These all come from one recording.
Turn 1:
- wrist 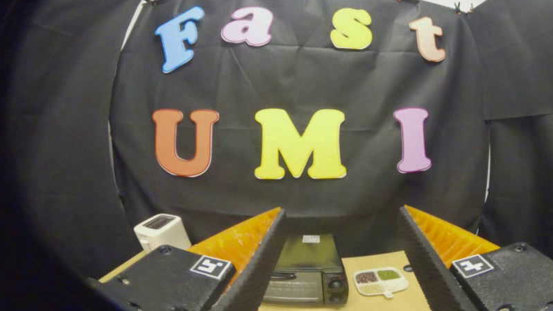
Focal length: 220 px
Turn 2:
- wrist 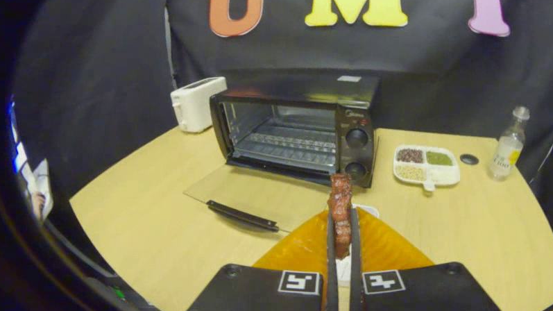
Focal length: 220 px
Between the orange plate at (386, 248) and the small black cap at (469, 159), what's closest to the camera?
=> the orange plate
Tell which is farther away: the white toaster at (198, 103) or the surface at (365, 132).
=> the white toaster at (198, 103)
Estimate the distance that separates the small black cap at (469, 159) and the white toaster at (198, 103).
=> 823 mm
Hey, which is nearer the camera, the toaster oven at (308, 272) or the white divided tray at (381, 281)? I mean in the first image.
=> the toaster oven
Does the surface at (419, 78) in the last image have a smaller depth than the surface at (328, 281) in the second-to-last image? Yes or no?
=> no
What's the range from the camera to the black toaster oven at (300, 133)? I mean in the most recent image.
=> 576 mm
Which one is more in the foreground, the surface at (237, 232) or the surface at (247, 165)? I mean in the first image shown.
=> the surface at (237, 232)
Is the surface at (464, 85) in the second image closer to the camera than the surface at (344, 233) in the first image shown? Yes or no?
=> yes
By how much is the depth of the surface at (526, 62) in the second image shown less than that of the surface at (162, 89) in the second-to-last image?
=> 569 mm
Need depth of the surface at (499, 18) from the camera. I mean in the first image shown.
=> 382 mm
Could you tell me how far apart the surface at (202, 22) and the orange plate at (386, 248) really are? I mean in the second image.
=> 1092 mm
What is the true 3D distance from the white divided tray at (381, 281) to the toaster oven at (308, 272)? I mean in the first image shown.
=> 304 mm
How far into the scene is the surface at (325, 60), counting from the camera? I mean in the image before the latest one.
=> 795 mm
